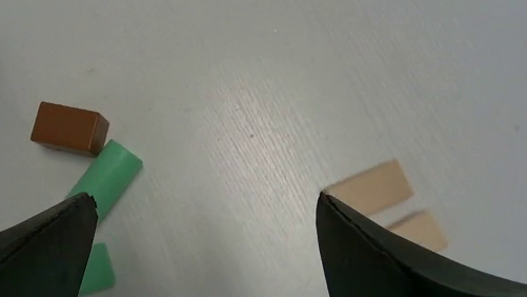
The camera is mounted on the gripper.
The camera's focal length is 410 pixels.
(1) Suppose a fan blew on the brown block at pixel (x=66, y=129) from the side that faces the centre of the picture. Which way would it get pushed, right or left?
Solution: Left.
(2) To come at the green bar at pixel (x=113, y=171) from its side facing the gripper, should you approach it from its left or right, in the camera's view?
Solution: Right.
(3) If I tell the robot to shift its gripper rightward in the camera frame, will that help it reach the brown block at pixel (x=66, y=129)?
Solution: No.
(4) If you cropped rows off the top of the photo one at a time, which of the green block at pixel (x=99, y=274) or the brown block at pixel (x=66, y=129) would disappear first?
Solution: The brown block.
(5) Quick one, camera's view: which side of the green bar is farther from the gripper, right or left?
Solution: Left.
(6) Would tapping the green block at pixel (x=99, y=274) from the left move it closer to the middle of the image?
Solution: Yes.
